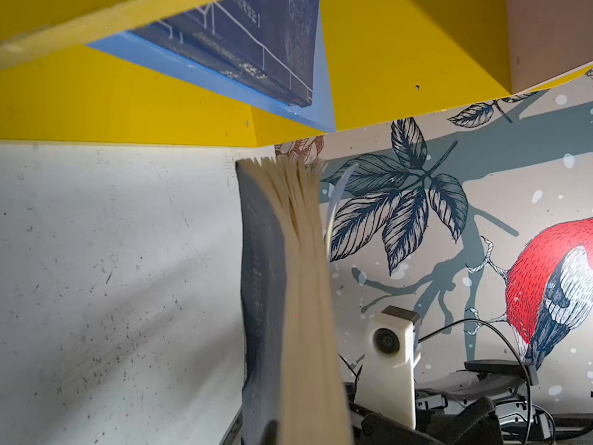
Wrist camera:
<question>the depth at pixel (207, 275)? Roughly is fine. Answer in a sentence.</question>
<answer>The camera sees pixel (207, 275) at a depth of 41 cm.</answer>
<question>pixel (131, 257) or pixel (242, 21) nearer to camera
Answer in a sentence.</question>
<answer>From the camera's viewpoint, the closer of pixel (131, 257) and pixel (242, 21) is pixel (242, 21).</answer>
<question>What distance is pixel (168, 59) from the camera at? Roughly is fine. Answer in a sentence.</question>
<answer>Relative to the camera, pixel (168, 59) sits at a depth of 12 cm.</answer>
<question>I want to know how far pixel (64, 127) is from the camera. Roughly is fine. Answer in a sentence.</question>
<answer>In this image, the depth of pixel (64, 127) is roughly 24 cm.</answer>
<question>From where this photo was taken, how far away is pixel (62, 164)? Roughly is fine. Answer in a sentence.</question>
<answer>Pixel (62, 164) is at a depth of 24 cm.</answer>
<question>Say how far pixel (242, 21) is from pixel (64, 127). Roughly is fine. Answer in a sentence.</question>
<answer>The direct distance between pixel (242, 21) and pixel (64, 127) works out to 17 cm.</answer>
